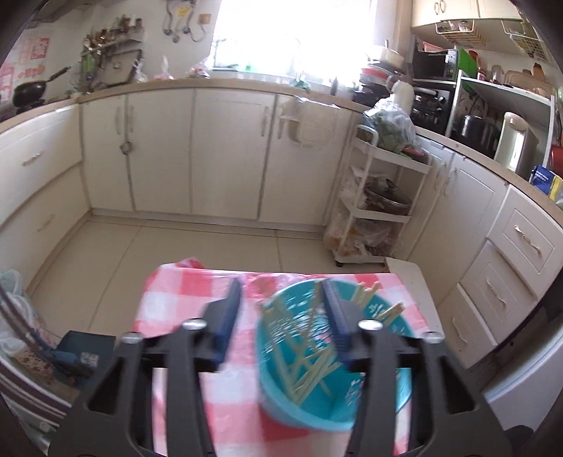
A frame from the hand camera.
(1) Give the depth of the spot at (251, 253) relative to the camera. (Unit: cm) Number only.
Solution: 106.8
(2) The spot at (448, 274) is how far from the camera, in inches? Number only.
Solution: 27.5
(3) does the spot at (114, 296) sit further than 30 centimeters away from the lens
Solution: Yes.
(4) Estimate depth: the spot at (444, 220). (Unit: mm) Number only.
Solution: 750
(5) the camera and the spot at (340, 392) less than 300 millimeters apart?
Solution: Yes.
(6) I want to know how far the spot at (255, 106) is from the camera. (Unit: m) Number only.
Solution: 0.842
